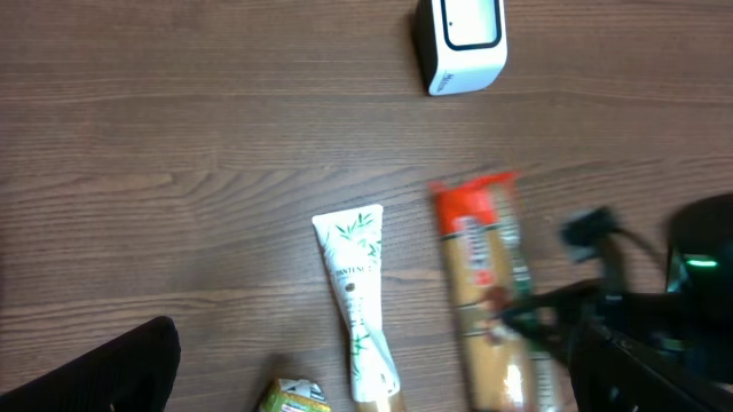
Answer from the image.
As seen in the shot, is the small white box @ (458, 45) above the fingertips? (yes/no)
Yes.
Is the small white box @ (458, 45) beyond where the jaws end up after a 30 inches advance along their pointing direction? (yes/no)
no
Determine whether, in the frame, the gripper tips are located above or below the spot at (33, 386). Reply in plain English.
The gripper tips appear above the spot at (33, 386) in the frame.
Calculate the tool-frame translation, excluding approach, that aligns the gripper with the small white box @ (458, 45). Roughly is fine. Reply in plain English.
Go 4 inches to the right and 2 inches up.
